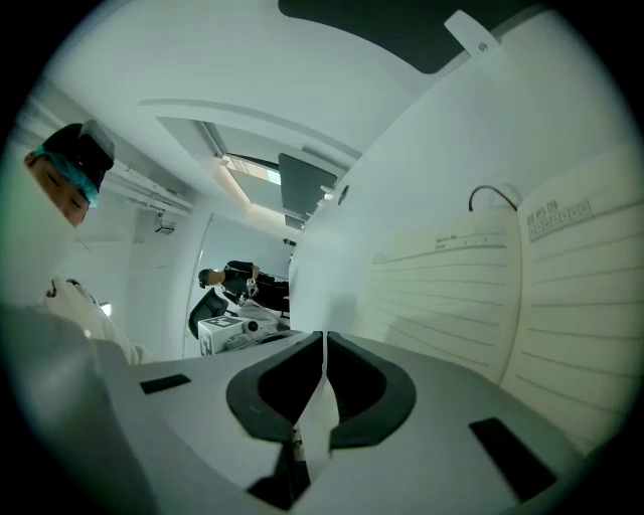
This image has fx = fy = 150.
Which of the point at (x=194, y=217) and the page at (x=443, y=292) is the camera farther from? Comparing the page at (x=443, y=292) and the point at (x=194, y=217), the more distant object is the point at (x=194, y=217).
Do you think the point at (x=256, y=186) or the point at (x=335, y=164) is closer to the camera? Comparing the point at (x=256, y=186) and the point at (x=335, y=164), the smaller distance from the camera belongs to the point at (x=335, y=164).
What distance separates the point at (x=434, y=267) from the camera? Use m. The depth of the point at (x=434, y=267) is 0.095 m.
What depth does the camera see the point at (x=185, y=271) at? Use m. The point at (x=185, y=271) has a depth from the camera of 2.331 m.
